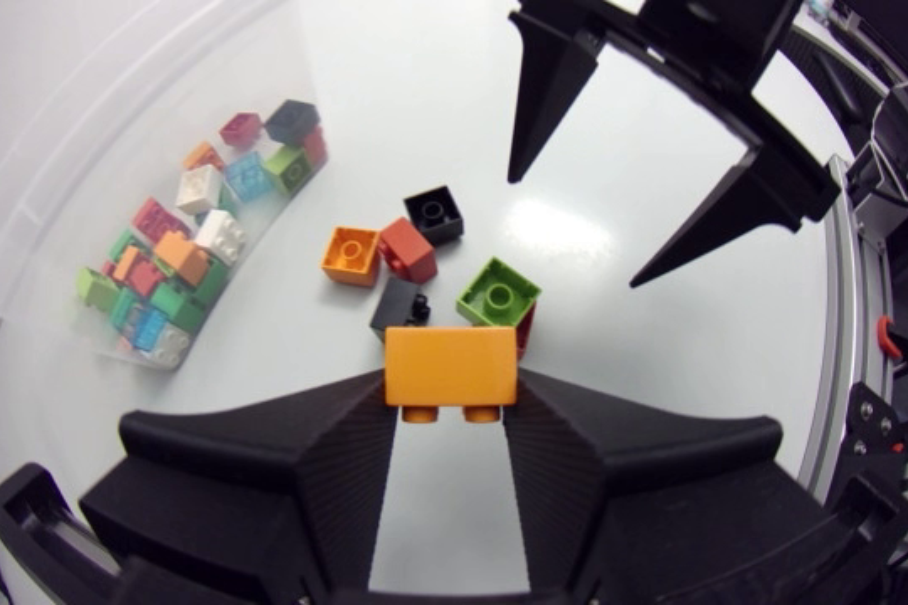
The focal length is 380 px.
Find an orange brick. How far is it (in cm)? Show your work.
Location: (449, 363)
Edge pixels: (385, 373), (517, 373)
Span in the image = 517 − 385 = 132 px
Physical span ≈ 3.1 cm
Depth = focal length × physical span ÷ span in the image = 380 × 3.1 ÷ 132 = 8.9 cm
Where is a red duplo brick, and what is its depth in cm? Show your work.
Location: (407, 252)
Edge pixels: (385, 227), (427, 278)
Span in the image = √((427 − 385)² + (278 − 227)²) = 66 px
Physical span ≈ 4.0 cm
Depth = focal length × physical span ÷ span in the image = 380 × 4.0 ÷ 66 = 23.0 cm
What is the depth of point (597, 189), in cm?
27.2
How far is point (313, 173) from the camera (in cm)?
29.4
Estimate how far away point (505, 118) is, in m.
0.313
